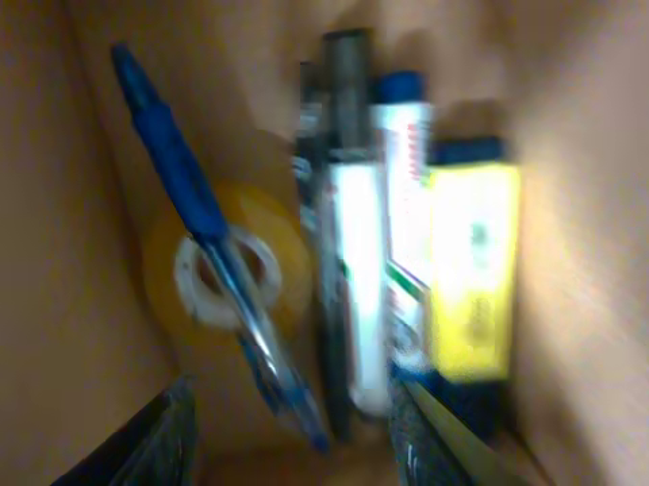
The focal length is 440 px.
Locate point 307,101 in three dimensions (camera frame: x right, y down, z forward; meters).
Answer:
(-0.006, -0.045, 0.138)

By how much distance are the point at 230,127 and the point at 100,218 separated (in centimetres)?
5.0

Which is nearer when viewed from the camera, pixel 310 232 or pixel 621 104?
pixel 621 104

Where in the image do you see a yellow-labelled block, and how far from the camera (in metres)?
(472,257), 0.147 metres

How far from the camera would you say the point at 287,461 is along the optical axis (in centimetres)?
18.0

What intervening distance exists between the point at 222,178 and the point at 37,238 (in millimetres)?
62

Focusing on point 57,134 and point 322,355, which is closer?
point 57,134

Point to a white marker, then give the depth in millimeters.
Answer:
[356,270], 148 millimeters

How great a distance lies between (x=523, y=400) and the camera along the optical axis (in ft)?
0.54

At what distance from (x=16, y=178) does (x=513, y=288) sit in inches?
5.95

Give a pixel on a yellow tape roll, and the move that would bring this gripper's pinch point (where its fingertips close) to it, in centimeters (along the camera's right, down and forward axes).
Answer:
(272, 231), offset (-1.0, -3.8, 4.5)

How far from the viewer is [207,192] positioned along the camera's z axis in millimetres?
129

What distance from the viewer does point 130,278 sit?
144 millimetres

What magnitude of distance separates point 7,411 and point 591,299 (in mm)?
138

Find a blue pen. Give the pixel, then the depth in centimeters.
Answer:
(172,161), 12.5 centimeters

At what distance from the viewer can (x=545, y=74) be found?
0.12 metres

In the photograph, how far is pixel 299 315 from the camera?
15.2 centimetres

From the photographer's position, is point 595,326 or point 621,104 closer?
point 621,104

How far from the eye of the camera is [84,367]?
0.359 feet

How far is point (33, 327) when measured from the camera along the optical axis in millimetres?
92

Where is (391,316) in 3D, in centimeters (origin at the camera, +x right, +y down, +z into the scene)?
(2.3, 2.6, 15.4)
